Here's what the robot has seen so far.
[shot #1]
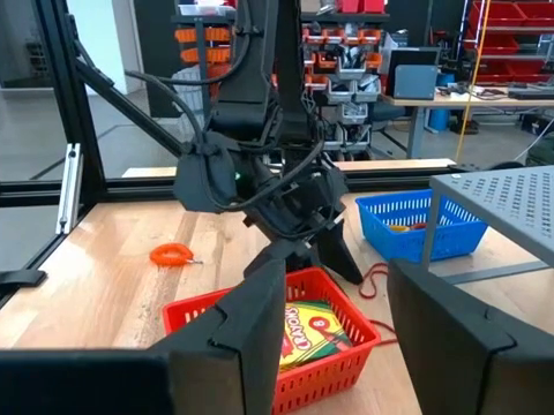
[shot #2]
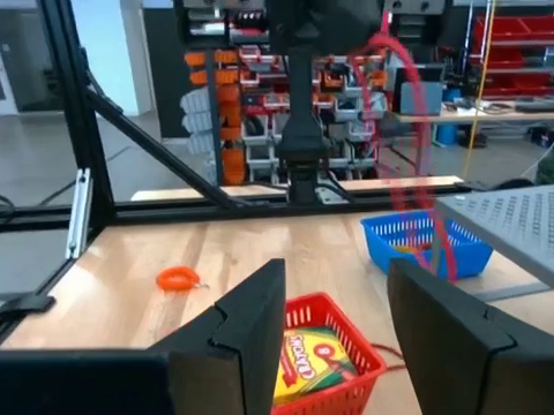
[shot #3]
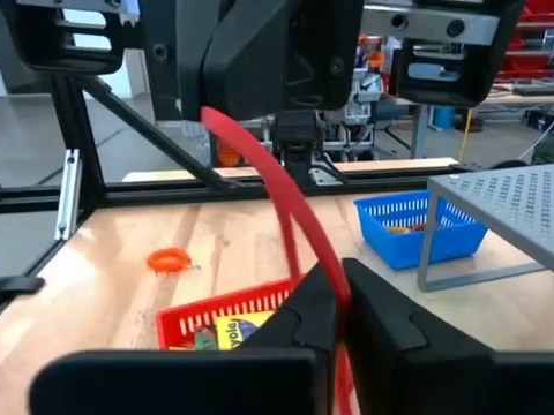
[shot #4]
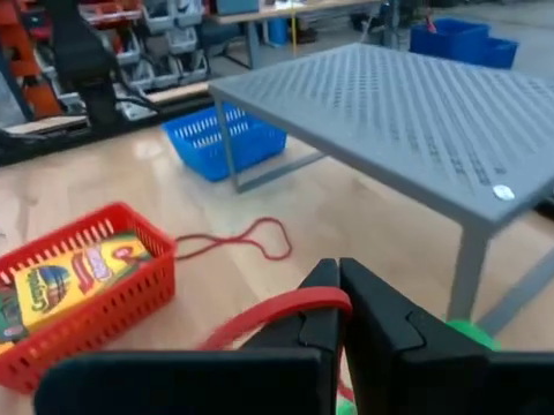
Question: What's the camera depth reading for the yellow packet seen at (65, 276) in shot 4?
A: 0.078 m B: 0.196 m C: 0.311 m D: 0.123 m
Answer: C

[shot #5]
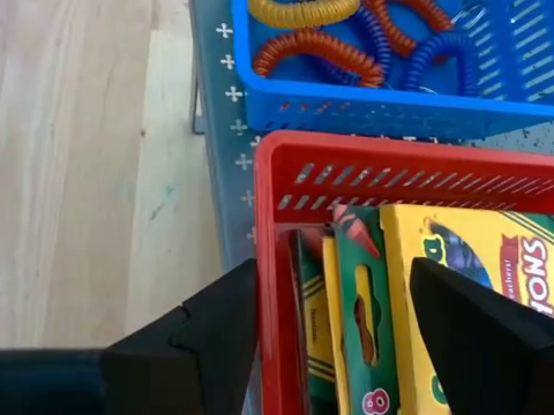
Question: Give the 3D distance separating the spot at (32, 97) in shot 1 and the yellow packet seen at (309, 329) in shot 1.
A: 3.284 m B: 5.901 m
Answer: B

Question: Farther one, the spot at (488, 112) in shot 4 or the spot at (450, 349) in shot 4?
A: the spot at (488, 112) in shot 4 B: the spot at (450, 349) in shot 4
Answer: A

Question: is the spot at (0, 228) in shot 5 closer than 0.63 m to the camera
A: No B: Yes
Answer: B

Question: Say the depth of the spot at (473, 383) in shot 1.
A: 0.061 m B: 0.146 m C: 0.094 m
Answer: A

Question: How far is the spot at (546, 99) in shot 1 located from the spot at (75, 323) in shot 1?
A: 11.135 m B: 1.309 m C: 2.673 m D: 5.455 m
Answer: C

